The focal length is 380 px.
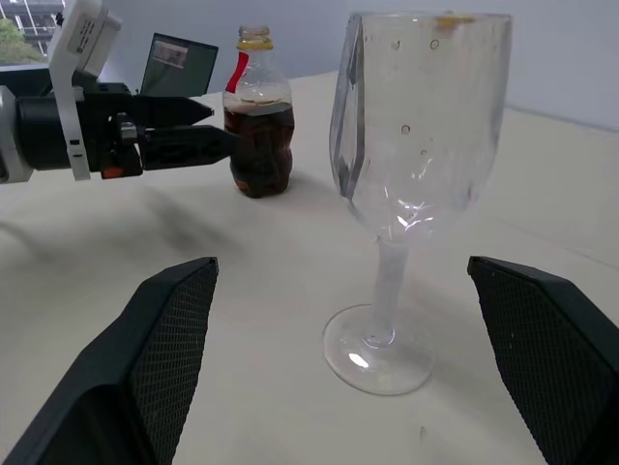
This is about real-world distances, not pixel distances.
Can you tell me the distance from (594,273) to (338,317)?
0.220m

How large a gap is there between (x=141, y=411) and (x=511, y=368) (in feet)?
0.245

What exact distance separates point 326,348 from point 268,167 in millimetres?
207

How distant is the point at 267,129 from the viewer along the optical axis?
14.55 inches

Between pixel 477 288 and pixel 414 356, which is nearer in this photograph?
pixel 477 288

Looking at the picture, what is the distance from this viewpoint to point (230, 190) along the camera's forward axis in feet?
1.433

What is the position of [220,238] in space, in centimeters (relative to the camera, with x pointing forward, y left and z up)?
(35.3, 7.4, -0.7)

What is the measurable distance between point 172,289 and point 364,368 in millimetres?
188

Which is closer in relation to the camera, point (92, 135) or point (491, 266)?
point (491, 266)

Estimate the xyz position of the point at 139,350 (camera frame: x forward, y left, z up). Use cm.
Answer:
(6.0, 2.5, -1.9)

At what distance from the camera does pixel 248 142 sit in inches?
14.61

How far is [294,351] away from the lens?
0.813 feet

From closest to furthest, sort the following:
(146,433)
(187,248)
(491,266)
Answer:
1. (146,433)
2. (491,266)
3. (187,248)

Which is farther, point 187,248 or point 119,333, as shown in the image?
point 187,248

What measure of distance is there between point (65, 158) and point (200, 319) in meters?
0.244

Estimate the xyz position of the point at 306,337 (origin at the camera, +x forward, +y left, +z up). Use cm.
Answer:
(25.7, -0.3, -7.1)

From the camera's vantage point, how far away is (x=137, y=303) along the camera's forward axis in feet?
0.232

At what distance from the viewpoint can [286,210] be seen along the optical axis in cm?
39.9

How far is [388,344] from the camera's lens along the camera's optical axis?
0.249 m

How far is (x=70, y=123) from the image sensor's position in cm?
25.5

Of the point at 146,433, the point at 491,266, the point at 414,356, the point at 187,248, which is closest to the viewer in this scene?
the point at 146,433

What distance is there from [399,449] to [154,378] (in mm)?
177

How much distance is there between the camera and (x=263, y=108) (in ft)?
1.183
